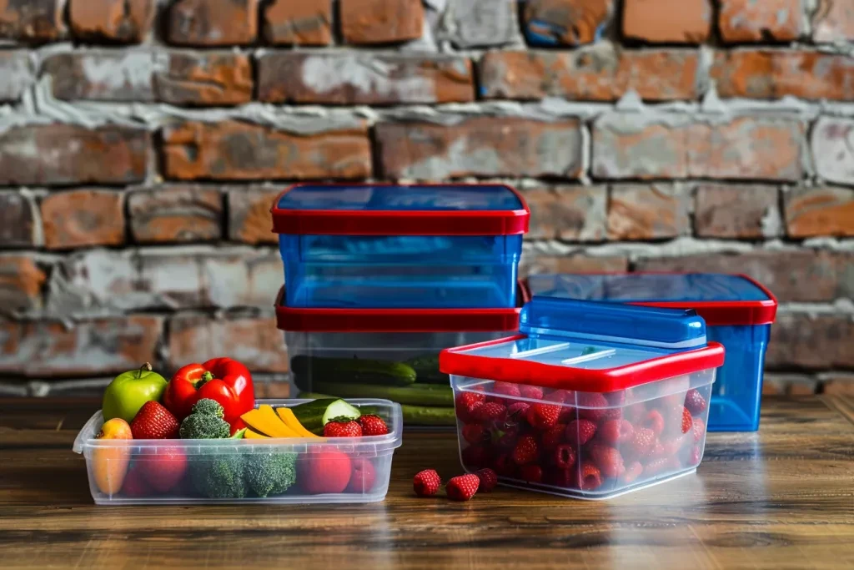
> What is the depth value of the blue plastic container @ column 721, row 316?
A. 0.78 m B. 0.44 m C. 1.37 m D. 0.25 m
C
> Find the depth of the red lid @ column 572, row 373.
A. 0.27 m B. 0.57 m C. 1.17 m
C
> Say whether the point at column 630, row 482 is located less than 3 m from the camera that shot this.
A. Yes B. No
A
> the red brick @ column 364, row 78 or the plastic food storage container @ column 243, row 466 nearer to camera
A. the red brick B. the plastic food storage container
B
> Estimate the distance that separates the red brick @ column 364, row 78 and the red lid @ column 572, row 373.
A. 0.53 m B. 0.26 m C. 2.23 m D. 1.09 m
A
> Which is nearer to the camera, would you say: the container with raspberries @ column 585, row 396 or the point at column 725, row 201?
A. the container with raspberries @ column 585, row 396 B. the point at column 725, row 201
A
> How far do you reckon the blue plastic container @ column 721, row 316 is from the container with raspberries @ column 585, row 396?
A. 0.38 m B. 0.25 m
B
